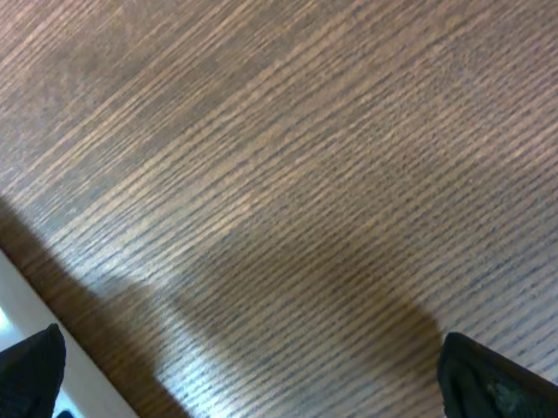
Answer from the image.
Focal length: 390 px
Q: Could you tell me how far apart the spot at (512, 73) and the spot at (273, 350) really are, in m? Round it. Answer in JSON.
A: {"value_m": 0.10}
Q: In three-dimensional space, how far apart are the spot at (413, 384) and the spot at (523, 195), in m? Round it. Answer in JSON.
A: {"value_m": 0.06}
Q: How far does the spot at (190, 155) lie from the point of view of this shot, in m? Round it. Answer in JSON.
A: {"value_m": 0.12}
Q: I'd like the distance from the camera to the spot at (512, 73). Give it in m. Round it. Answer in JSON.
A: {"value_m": 0.11}
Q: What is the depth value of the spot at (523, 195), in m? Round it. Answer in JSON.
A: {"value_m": 0.10}
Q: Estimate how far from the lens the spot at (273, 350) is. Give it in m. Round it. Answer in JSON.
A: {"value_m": 0.11}
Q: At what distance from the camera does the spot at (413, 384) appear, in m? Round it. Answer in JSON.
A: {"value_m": 0.10}
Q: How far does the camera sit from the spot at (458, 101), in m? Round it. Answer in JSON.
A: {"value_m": 0.11}
